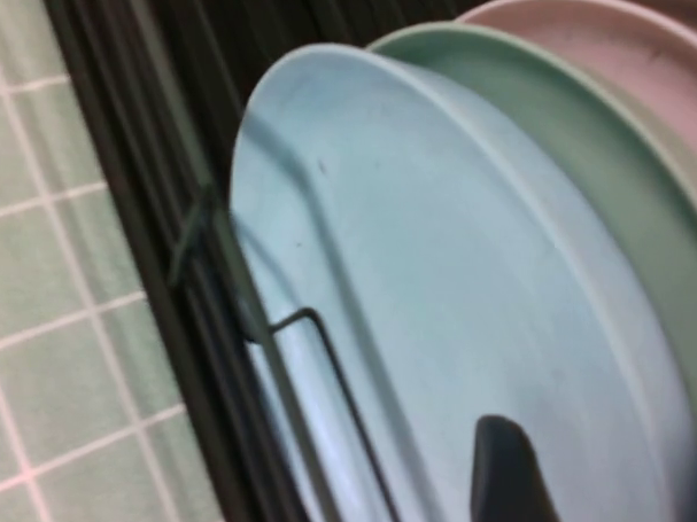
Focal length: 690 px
Q1. camera to the spot at pixel (33, 163) distance pls
A1. 12.1 inches.

Q2. Work out how far the spot at pixel (105, 165) is from the spot at pixel (6, 353).
A2. 3.6 inches.

Q3. dist the spot at pixel (141, 379) to the spot at pixel (45, 247)?
A3. 2.8 inches.

Q4. What is the depth value of the spot at pixel (105, 165)?
A4. 12.2 inches.

Q5. Give an estimate of the distance between the spot at pixel (224, 485) and the spot at pixel (20, 478).
A5. 3.1 inches.

Q6. What is the distance between the camera and the spot at pixel (45, 247)?
A6. 11.8 inches.

Q7. Range to the spot at pixel (20, 478)?
A7. 10.7 inches.

